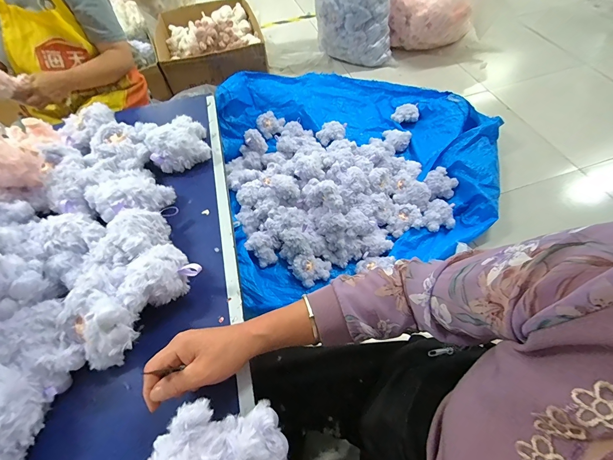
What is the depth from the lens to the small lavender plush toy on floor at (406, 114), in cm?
141.7
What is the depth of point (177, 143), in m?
0.566
